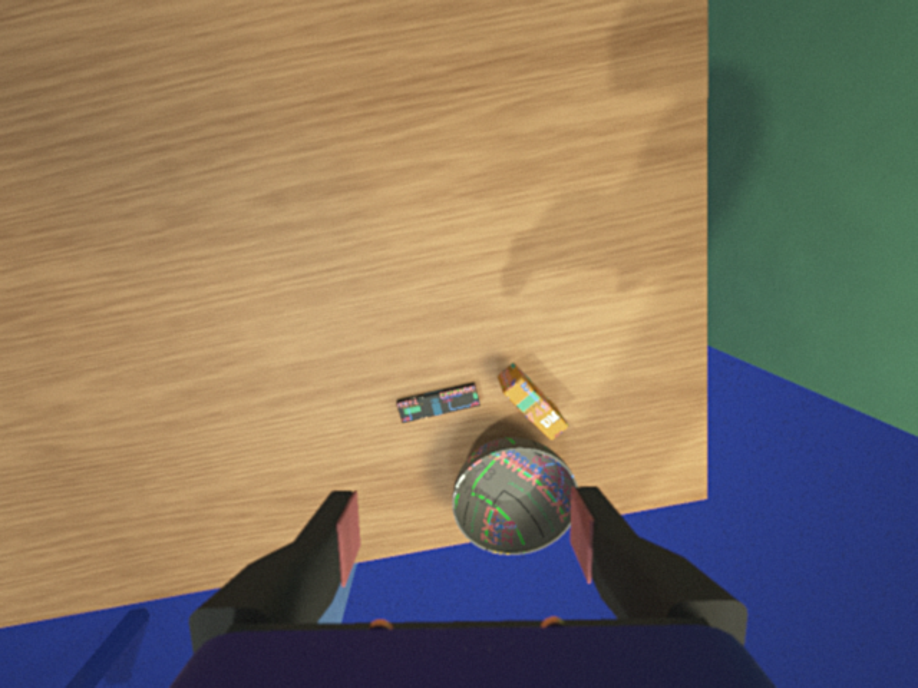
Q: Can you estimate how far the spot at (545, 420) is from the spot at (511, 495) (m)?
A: 0.11 m
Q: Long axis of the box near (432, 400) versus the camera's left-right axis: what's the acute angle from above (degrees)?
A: 13 deg
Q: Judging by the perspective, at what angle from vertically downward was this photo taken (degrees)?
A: 17 deg
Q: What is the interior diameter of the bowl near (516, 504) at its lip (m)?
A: 0.10 m
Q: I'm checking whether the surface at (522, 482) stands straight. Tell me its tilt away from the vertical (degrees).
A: 90 deg
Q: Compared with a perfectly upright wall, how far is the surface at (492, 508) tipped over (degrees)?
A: 46 deg
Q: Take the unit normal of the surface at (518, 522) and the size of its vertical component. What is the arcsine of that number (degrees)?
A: 33 deg
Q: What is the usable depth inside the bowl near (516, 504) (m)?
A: 0.04 m
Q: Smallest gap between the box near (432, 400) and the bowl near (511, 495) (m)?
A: 0.03 m
